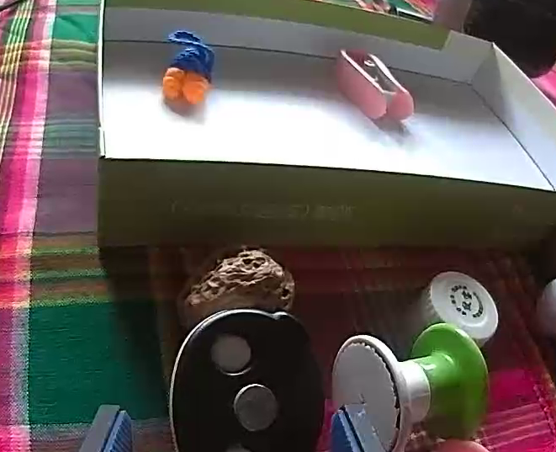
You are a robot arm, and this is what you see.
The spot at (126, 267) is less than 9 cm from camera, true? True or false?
False.
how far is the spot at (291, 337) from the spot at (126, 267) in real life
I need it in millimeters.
Approx. 60 mm.
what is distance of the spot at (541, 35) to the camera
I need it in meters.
Approx. 0.349 m.
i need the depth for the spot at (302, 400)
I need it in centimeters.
Approx. 11.8 cm.
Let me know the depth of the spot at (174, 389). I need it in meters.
Approx. 0.108 m.
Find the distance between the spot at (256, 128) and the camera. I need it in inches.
Approx. 8.7 in.
